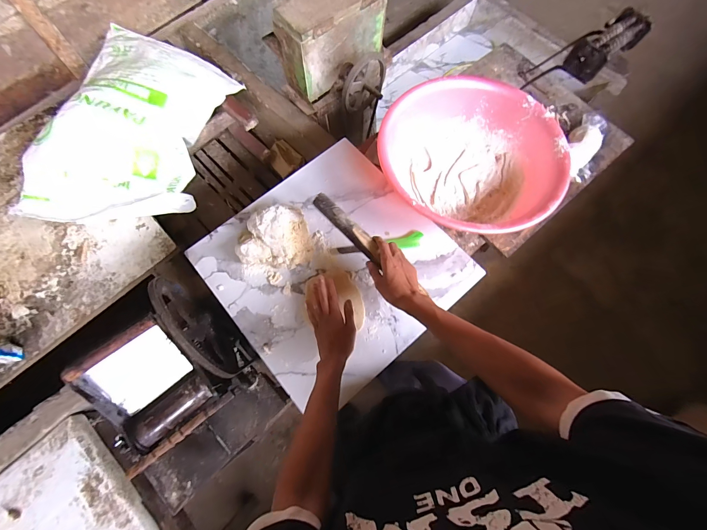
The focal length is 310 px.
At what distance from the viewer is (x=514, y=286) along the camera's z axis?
1.760 metres

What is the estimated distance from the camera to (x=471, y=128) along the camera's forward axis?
81.9cm

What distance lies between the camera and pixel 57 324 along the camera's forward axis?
86.5cm

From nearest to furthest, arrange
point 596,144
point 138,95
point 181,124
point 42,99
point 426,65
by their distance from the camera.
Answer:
point 596,144 < point 138,95 < point 181,124 < point 42,99 < point 426,65

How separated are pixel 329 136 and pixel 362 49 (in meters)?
0.300

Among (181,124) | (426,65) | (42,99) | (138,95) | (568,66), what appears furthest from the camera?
(426,65)

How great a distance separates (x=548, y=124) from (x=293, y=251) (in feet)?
2.160

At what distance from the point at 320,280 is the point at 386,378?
0.761 m

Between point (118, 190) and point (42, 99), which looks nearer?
point (118, 190)

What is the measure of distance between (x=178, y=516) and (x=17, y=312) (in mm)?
729

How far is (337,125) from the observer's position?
1146 millimetres

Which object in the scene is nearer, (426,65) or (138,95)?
(138,95)

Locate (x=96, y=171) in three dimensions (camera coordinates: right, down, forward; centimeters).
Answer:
(-73.8, -26.9, 88.4)

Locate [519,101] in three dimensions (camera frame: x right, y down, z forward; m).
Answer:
(0.400, -0.395, 0.744)

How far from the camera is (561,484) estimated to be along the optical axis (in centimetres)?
27.8

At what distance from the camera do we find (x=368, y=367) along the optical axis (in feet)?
2.070

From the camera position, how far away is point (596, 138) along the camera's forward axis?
2.557 feet

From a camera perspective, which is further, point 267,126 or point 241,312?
point 267,126

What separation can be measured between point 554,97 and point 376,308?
0.796 meters

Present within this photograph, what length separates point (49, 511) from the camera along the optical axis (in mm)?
739

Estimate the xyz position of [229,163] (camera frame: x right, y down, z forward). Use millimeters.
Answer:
(-500, -411, 1244)

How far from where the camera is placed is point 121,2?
1.140m

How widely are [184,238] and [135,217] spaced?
0.535 ft
